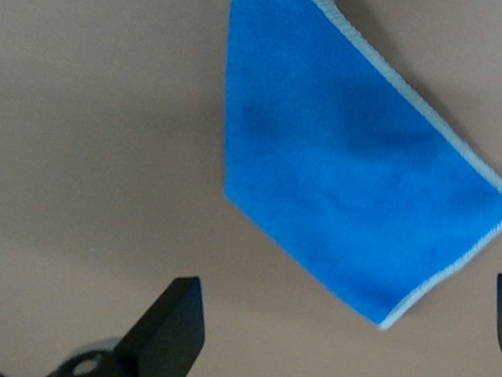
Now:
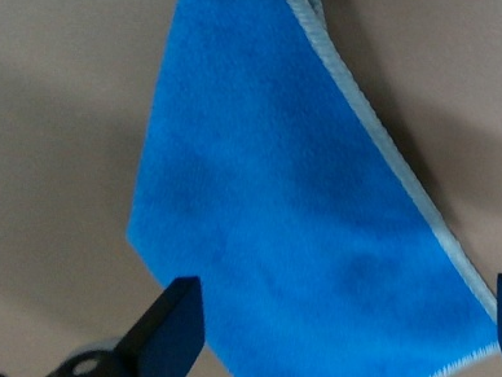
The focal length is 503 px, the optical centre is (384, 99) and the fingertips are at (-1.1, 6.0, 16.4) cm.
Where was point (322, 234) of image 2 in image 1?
[365, 155]
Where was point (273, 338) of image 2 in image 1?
[347, 248]
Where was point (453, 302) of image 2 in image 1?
[472, 188]
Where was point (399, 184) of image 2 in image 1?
[413, 108]
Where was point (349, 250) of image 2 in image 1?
[387, 163]
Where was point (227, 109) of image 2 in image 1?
[279, 79]
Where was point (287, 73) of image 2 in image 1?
[317, 43]
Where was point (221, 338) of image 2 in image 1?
[309, 256]
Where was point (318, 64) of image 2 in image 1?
[337, 31]
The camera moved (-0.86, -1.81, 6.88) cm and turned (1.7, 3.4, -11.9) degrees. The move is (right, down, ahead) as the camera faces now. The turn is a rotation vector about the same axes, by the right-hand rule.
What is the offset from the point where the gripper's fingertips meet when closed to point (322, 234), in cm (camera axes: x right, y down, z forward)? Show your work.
Same point in image 1: (365, 155)
Lens distortion: small
With the camera's turn undone = (365, 155) rotated by (-1.7, -3.4, 11.9) degrees = (322, 162)
Disparity in y = 162 - 234 = -72 px
Pixels from centre = 162 - 99 = 63 px
Depth = (focal length * move down - pixels from centre * move ahead) / disparity = (503 * (-1.81) - 63 * 6.88) / (-72) = (-910.43 - 433.44) / (-72) = -1343.87 / (-72) = 18.7 cm
Right of the camera = (x - centre x) * depth / focal length = (322 - 384) * 18.7 / 503 = -2.3 cm
Down from the camera = (y - centre y) * depth / focal length = (234 - 99) * 18.7 / 503 = 5.0 cm
Offset = (right, down, depth) - fingertips = (-2.3, 5.0, 18.7) - (-1.1, 6.0, 16.4) = (-1.2, -1.0, 2.3) cm
Would the fingertips close on that exact spot? no
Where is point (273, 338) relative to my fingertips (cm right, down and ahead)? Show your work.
Same point in image 1: (347, 248)
Lens distortion: small
With the camera's turn undone = (347, 248) rotated by (-1.7, -3.4, 11.9) degrees = (284, 251)
Disparity in y = 251 - 338 = -87 px
Pixels from centre = 251 - 99 = 152 px
Depth = (focal length * move down - pixels from centre * move ahead) / disparity = (503 * (-1.81) - 152 * 6.88) / (-87) = (-910.43 - 1045.76) / (-87) = -1956.19 / (-87) = 22.5 cm
Right of the camera = (x - centre x) * depth / focal length = (273 - 384) * 22.5 / 503 = -5.0 cm
Down from the camera = (y - centre y) * depth / focal length = (338 - 99) * 22.5 / 503 = 10.7 cm
Offset = (right, down, depth) - fingertips = (-5.0, 10.7, 22.5) - (-1.1, 6.0, 16.4) = (-3.9, 4.7, 6.1) cm
Would the fingertips close on that exact spot? no
